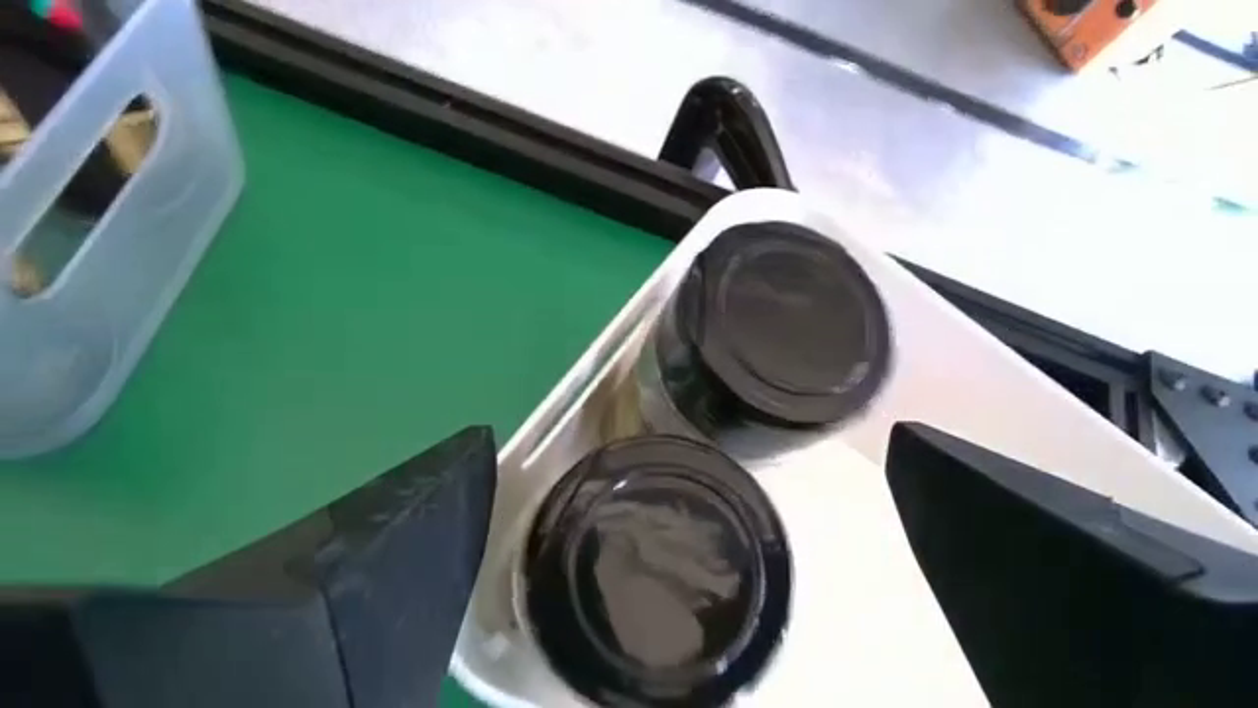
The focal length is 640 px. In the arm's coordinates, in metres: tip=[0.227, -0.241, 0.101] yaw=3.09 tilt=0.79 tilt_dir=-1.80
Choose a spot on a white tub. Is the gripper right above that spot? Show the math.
White tub: pixel (865, 567)
Spot straight below the gripper: (676, 475)
Gap right in the picture ~ 0.094 m
Gap up in the picture ~ -0.005 m
Picture right, in the arm's axes = (cos(yaw), sin(yaw)) = (cos(3.09), sin(3.09)) = (-0.999, 0.052)
Picture up, in the arm's axes = (-sin(yaw), cos(yaw)) = (-0.052, -0.999)
Move = gap right * picture right + gap up * picture up = 0.094 * (-0.999, 0.052) + (-0.005) * (-0.052, -0.999) = (-0.094, 0.010) m
Goal = tip + move = (0.227, -0.241) + (-0.094, 0.010) = (0.133, -0.231) m
Length of the move = sqrt((-0.094)**2 + 0.010**2) = 0.095 m
Lined up (within 0.02 m)? 0.095 >= 0.02, so no
